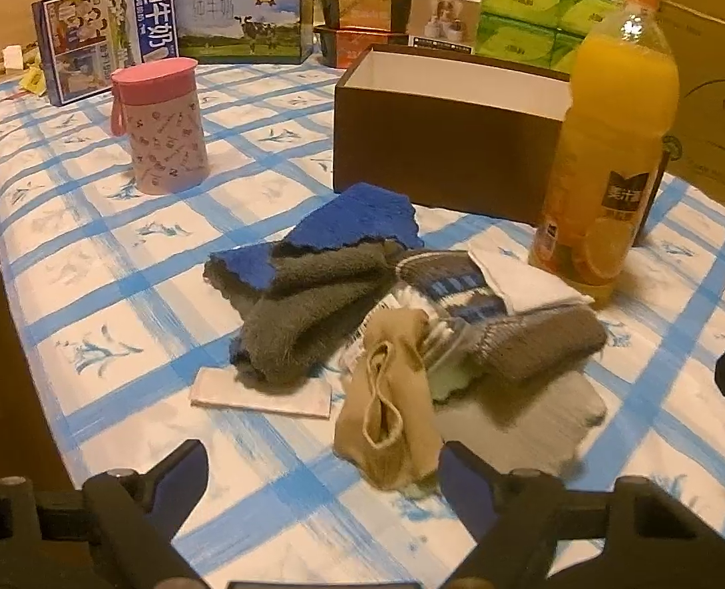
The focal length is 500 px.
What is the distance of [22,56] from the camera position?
3.693ft

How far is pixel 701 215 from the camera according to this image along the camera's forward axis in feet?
1.883

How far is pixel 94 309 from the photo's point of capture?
1.179 feet

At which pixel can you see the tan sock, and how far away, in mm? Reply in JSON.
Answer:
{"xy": [389, 413], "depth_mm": 261}

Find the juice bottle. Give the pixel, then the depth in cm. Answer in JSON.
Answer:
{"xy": [609, 140], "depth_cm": 32.2}

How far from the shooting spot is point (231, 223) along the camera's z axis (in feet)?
1.514

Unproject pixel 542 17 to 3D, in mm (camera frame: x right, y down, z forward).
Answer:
(298, -452, 681)

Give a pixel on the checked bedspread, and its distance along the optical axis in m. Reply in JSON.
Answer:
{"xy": [86, 280], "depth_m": 0.387}

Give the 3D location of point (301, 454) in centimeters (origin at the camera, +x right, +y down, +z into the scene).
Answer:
(-3.5, 9.3, 27.8)

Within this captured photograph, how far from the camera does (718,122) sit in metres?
0.564

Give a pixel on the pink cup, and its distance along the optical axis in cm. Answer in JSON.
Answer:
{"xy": [163, 124], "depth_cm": 46.2}

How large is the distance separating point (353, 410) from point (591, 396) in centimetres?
13.5

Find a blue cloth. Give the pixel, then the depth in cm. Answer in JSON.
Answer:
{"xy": [339, 227], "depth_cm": 35.4}

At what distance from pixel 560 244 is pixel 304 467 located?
266 mm

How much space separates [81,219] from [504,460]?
461 millimetres

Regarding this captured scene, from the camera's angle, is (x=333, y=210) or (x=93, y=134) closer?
(x=333, y=210)

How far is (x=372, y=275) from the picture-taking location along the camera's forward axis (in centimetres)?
34.9

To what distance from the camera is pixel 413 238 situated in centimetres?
39.4

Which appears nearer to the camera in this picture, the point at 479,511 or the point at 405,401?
the point at 479,511

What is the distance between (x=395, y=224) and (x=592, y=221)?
15.8cm

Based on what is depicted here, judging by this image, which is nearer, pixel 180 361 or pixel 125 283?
pixel 180 361

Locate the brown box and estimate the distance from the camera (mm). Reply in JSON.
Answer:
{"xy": [446, 127], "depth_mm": 449}

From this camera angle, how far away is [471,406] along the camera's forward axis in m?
0.289
